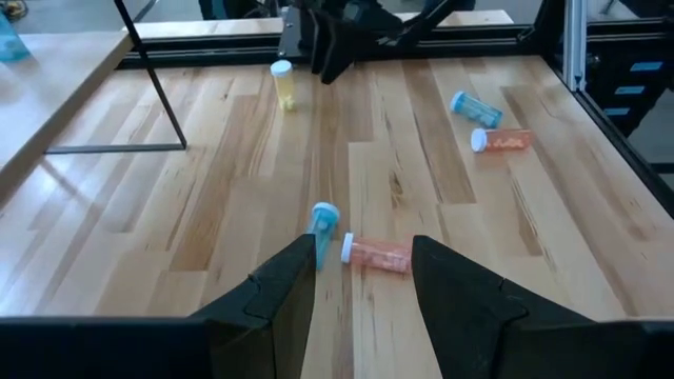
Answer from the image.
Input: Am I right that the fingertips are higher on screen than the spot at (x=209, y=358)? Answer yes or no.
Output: Yes
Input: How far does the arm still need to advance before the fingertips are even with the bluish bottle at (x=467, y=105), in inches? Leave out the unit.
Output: 14.0
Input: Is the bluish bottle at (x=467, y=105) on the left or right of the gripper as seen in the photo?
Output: right
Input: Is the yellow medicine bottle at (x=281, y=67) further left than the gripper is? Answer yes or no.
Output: Yes
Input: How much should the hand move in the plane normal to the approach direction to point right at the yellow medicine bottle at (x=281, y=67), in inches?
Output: left 3.3, then up 2.2
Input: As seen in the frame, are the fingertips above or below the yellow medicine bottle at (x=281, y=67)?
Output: Below
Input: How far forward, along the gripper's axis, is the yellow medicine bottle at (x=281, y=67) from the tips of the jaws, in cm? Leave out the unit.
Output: 36.2
